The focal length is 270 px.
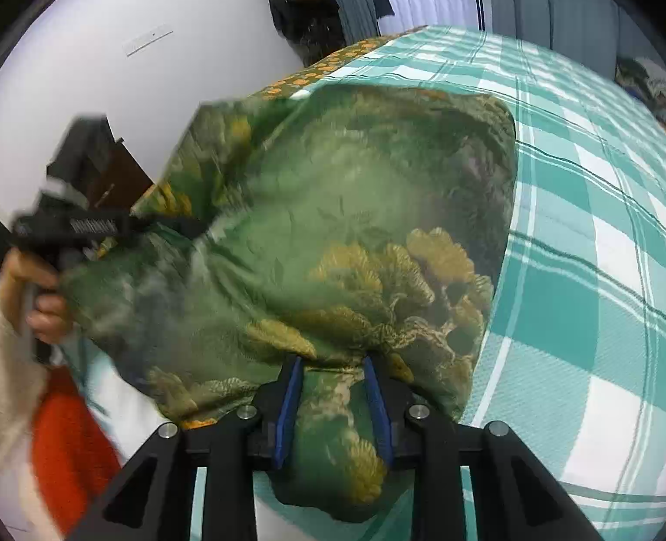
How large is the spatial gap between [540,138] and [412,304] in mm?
346

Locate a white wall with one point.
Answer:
(120,77)

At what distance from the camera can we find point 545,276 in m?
0.14

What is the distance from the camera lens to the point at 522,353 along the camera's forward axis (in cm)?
12.4

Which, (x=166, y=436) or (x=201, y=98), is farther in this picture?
(x=201, y=98)

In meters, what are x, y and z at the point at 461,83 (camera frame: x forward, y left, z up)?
(0.365, -0.238, 0.356)

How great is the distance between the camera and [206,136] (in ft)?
0.59

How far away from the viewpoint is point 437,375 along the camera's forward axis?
94 millimetres

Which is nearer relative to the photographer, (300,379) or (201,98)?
(300,379)

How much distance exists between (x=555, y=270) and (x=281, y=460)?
20.6cm

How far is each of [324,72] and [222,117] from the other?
1.545 feet

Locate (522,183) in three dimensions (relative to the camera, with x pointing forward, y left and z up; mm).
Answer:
(199, -181, 86)

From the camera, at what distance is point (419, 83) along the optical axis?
0.40 meters

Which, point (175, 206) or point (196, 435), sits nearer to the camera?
point (196, 435)

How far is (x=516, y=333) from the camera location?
0.13 m

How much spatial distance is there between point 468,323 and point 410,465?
0.07 metres

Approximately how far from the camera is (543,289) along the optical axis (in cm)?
14.1

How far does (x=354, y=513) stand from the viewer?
0.221ft
